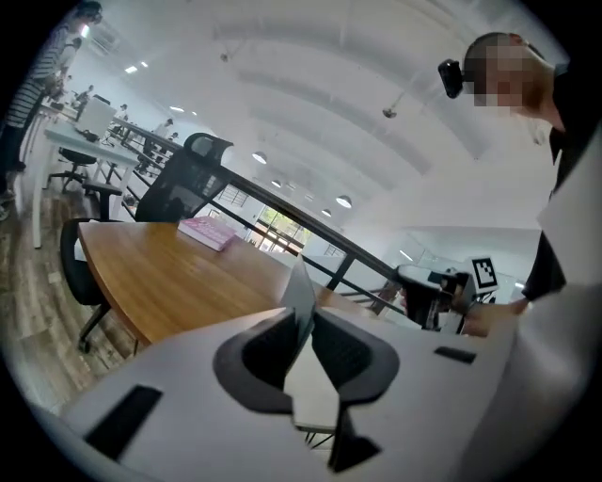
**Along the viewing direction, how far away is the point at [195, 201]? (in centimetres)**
56.7 cm

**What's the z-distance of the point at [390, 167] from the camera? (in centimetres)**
313.1 cm

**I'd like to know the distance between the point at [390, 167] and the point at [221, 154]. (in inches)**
159.2 in

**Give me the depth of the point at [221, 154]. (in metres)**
0.582 m

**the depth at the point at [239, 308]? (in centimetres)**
25.3 cm

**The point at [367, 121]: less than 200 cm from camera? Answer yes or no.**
no

